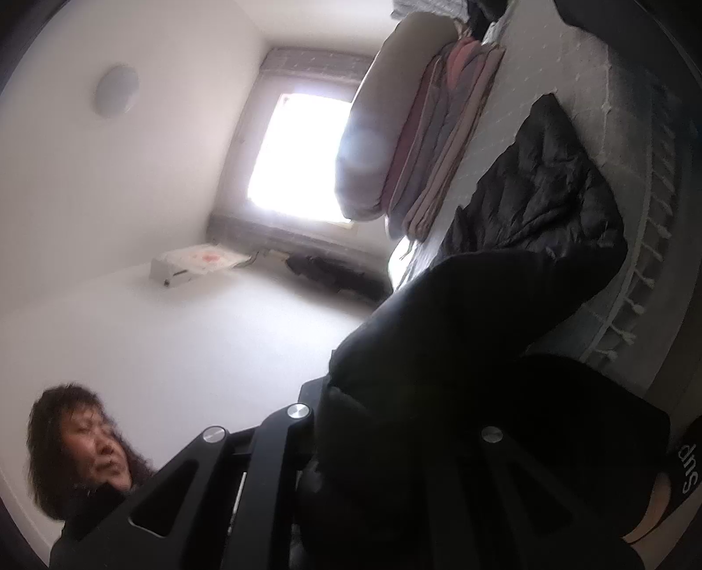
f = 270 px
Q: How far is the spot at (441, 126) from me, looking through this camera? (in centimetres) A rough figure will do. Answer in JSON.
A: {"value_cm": 73}
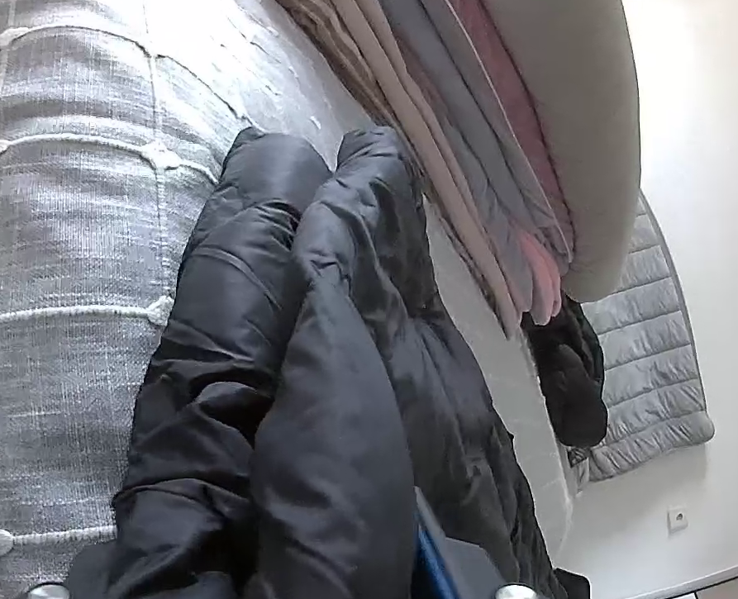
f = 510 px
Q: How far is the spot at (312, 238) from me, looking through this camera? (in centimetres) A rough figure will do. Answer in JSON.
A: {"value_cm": 15}
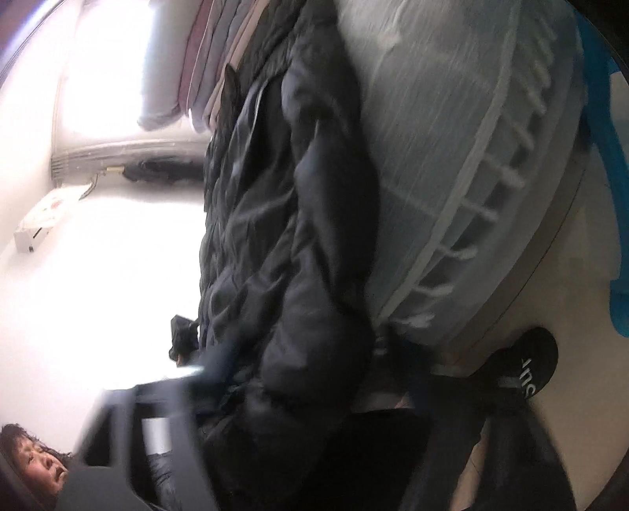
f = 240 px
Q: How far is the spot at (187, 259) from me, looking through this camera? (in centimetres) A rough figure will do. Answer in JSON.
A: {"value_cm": 154}
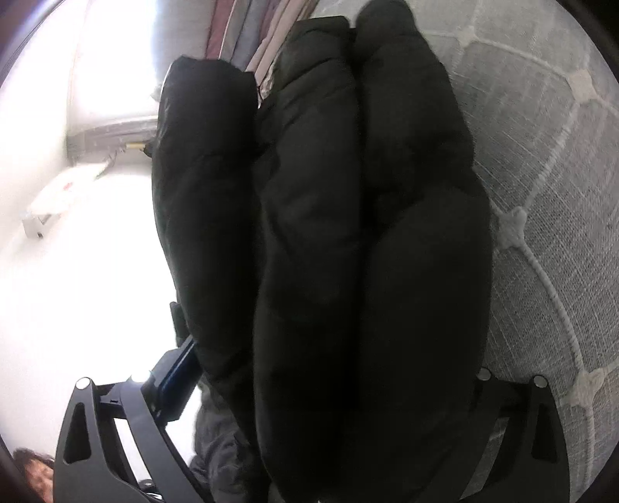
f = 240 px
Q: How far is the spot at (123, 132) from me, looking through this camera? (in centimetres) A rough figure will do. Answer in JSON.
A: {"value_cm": 160}
